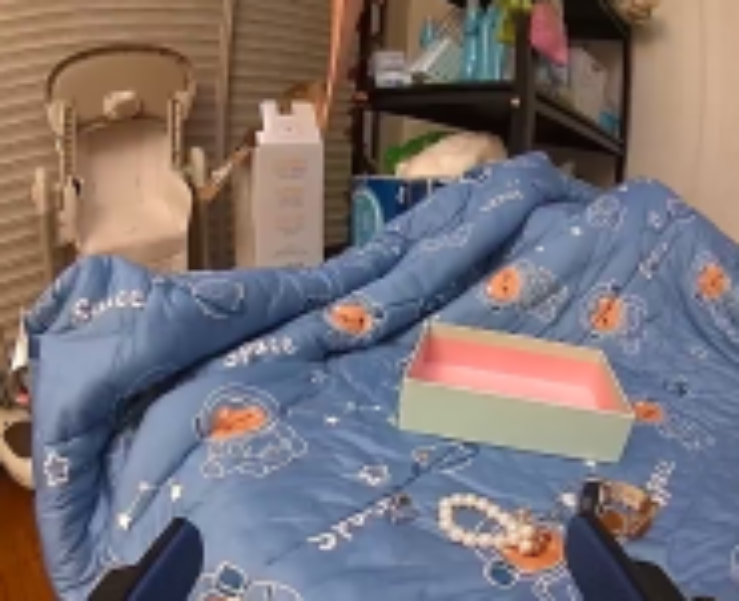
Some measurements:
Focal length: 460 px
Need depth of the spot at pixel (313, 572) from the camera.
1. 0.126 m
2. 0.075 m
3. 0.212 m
3. 0.212 m
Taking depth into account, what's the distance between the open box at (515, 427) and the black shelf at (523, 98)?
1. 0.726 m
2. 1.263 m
1. 0.726 m
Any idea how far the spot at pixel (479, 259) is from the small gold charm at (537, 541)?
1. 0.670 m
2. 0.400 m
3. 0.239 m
2. 0.400 m
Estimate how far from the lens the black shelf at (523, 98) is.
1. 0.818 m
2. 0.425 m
1. 0.818 m
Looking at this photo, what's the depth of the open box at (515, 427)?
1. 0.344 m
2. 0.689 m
1. 0.344 m
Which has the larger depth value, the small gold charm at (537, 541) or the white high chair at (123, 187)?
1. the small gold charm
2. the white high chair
2. the white high chair
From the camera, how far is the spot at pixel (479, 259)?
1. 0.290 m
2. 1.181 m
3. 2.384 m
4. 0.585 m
4. 0.585 m
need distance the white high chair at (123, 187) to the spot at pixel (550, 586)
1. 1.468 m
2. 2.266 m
1. 1.468 m
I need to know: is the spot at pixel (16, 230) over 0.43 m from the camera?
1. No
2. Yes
2. Yes
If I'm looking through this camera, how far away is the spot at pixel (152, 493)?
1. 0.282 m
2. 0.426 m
1. 0.282 m
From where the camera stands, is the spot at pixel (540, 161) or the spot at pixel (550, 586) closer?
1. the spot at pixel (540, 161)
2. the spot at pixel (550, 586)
2. the spot at pixel (550, 586)
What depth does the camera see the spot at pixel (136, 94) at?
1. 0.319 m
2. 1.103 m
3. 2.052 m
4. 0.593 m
2. 1.103 m
